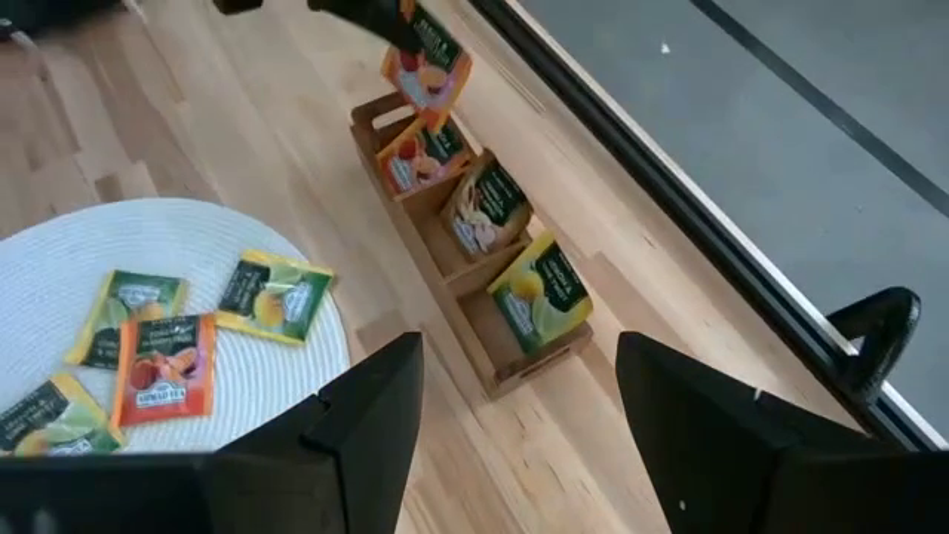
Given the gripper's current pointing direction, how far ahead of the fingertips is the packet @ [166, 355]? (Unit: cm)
21.1 centimeters
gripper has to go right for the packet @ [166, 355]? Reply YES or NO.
NO
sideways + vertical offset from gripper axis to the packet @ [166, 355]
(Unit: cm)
left by 24.6 centimeters, down by 12.8 centimeters
